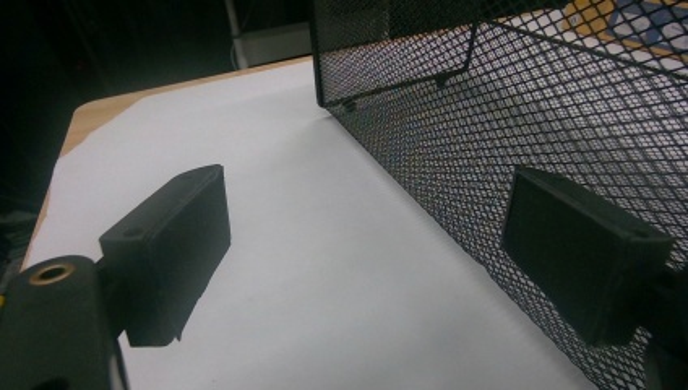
**Tell me how far into the scene pixel 171,259 sits, measured from the camera.
[a] 7 centimeters [b] 14 centimeters**
a

**Which one is closer to the lens, pixel 112,38 or pixel 172,267, in this image?
[a] pixel 112,38 [b] pixel 172,267**
b

**From the camera, how far is pixel 245,114?
[a] 35 centimeters [b] 69 centimeters**
a

**What's the z-distance of pixel 43,216 from the camera?
[a] 12 centimeters [b] 24 centimeters**
b

**What is the distance between pixel 245,114 and pixel 43,216, measured point to point?
[a] 18 centimeters [b] 184 centimeters [c] 85 centimeters [d] 39 centimeters**
a

**What's the depth to pixel 250,335?
[a] 10 centimeters [b] 16 centimeters**
b

**Under 40 centimeters from the camera, pixel 495,359?
[a] Yes [b] No**
a

**Next, the distance between pixel 250,335 and pixel 495,359.
[a] 22 centimeters [b] 11 centimeters [c] 5 centimeters**
b

